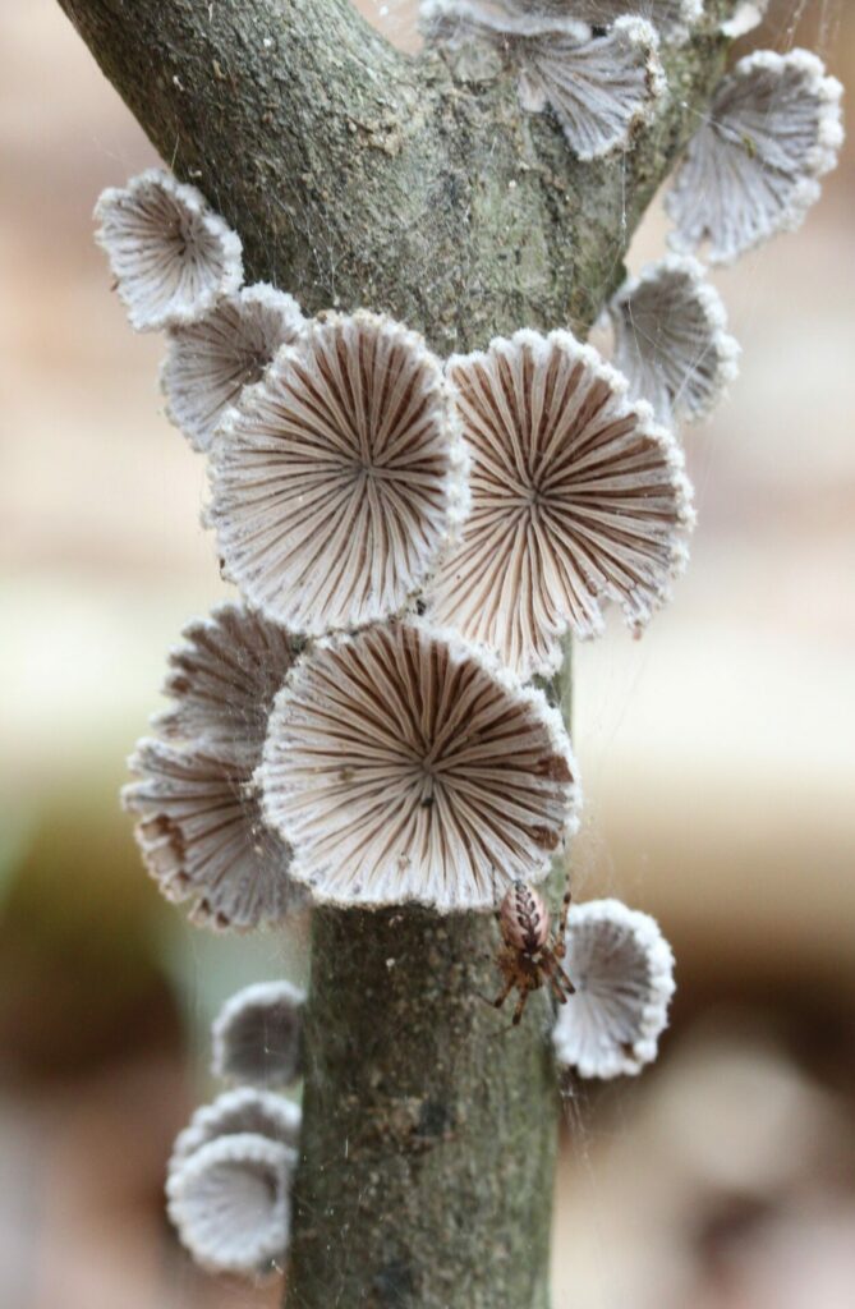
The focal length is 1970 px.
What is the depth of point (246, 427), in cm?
9.8
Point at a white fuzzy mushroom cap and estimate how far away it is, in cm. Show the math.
Location: (559, 500)
Opposite edges: (551, 670), (565, 333)
Size in pixels = sqrt((565 - 551)^2 + (670 - 333)^2) = 337 px
True size: about 1.7 cm
Distance from the camera = focal length * true size / size in pixels = 1970 * 1.7 / 337 = 9.9 cm
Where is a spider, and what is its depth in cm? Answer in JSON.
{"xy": [531, 947], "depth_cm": 10.7}
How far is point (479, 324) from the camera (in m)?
0.11
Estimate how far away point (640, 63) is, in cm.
10.7
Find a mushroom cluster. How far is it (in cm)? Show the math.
Location: (243, 1139)
Opposite edges: (221, 1270), (269, 982)
Size in pixels = sqrt((269 - 221)^2 + (1270 - 982)^2) = 292 px
True size: about 1.9 cm
Distance from the camera = focal length * true size / size in pixels = 1970 * 1.9 / 292 = 12.8 cm
